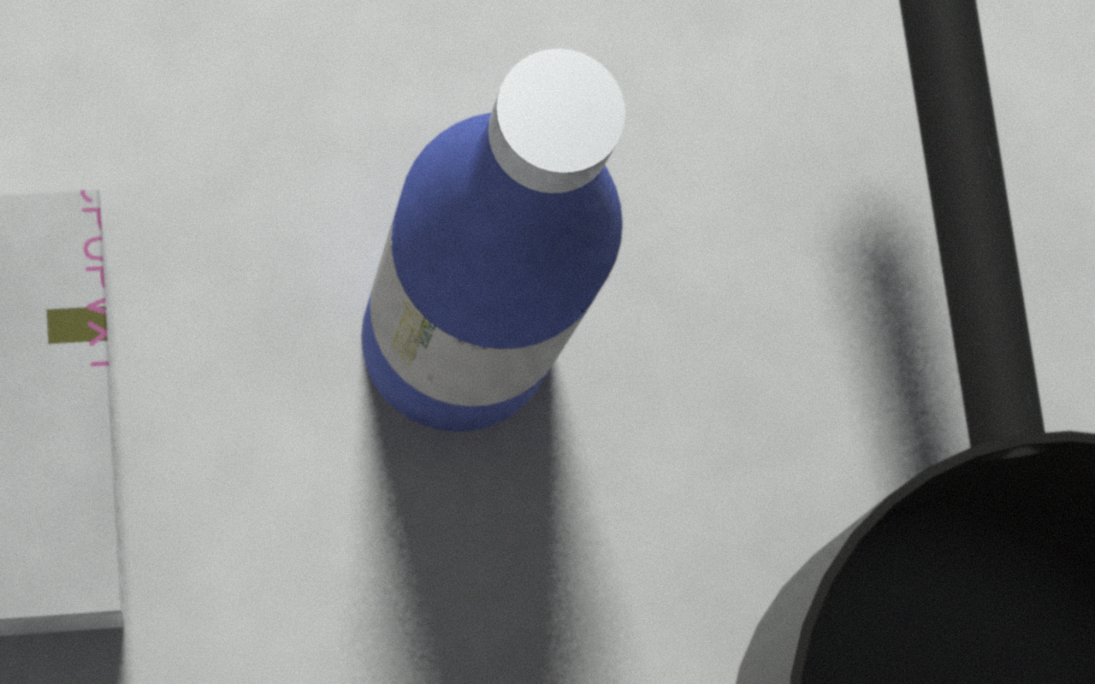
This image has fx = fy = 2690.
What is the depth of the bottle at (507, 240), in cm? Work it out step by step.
Real span ~ 5.8 cm
Edge pixels: (397, 205), (609, 273)
Span in the image = sqrt((609 - 397)**2 + (273 - 205)**2) = 223 px
Depth = focal length * real span / span in the image = 2690 * 5.8 / 223 = 70.0 cm
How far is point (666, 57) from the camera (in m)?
0.876
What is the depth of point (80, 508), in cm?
78.3
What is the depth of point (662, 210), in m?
0.864
